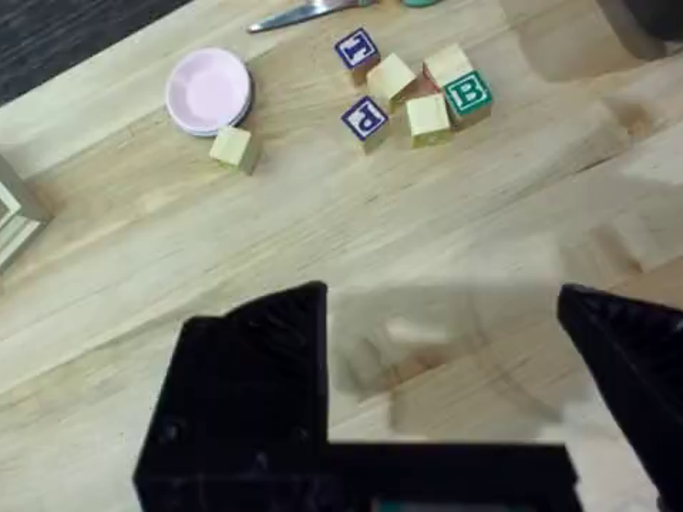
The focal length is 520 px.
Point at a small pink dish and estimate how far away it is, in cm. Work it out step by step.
Position in the image: (209, 90)
Edge pixels: (169, 113), (245, 68)
Span in pixels = sqrt((245 - 169)^2 + (113 - 68)^2) = 88 px
True span ≈ 8.1 cm
Depth = focal length * true span / span in pixels = 520 * 8.1 / 88 = 47.9 cm
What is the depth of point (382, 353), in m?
0.416
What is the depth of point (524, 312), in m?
0.401
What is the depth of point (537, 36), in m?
0.438
